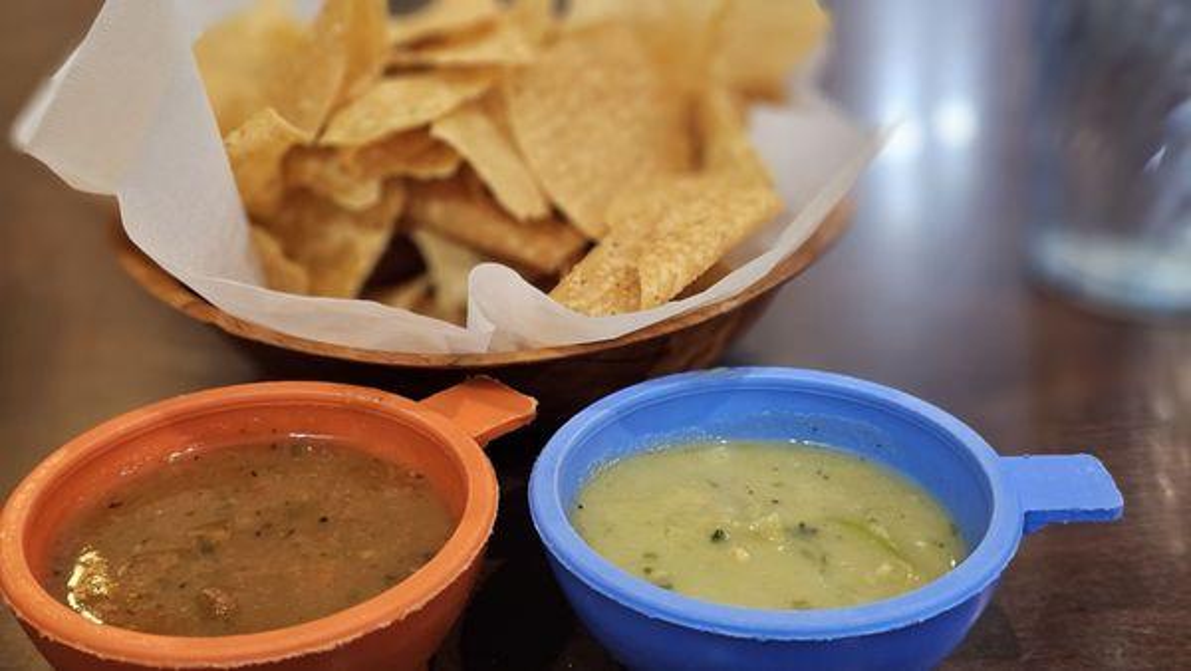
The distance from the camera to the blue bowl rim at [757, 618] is 40.5 cm.
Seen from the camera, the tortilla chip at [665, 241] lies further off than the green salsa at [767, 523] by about 9.2 cm.
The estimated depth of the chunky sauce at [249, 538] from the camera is 44.6 cm.
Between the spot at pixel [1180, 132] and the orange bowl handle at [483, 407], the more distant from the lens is the spot at pixel [1180, 132].
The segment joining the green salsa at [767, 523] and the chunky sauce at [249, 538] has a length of 12.1 cm.
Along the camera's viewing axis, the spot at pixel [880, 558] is 44.2 cm out.
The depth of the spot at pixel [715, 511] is 45.9 cm.
